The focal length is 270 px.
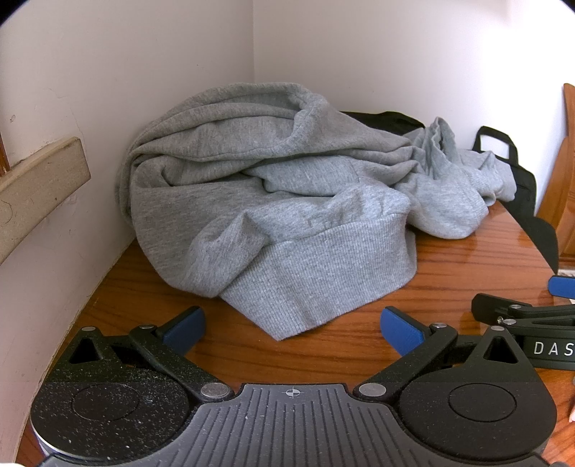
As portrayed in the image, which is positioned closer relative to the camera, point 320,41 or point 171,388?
point 171,388

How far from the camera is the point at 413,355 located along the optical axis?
7.2 centimetres

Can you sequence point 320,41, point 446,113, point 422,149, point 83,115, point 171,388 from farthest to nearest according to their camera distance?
1. point 446,113
2. point 320,41
3. point 422,149
4. point 83,115
5. point 171,388

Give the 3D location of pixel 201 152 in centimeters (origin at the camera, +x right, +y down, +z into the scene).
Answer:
(-5.5, -5.4, 14.8)

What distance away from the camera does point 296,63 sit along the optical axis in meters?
0.505

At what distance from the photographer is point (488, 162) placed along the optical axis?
278 millimetres

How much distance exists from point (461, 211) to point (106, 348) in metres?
0.246

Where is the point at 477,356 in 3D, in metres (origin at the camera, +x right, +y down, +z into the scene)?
(0.056, 0.034, 0.062)

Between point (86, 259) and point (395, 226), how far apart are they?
19.5 cm

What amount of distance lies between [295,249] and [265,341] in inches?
2.05

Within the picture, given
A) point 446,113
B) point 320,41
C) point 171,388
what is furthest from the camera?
point 446,113

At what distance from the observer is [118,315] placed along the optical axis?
0.448ft

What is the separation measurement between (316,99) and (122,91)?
0.451 feet

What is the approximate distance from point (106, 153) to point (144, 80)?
0.072m

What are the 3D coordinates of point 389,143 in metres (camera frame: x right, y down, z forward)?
(0.082, -0.086, 0.209)

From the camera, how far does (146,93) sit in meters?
0.166

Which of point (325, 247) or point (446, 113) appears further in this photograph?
point (446, 113)

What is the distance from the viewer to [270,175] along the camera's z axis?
0.161m

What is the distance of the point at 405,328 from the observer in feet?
0.343

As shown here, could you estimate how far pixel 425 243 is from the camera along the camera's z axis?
20.5 centimetres

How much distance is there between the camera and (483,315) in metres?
0.127

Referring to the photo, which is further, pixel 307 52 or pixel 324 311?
pixel 307 52

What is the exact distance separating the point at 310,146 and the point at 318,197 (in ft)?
0.097
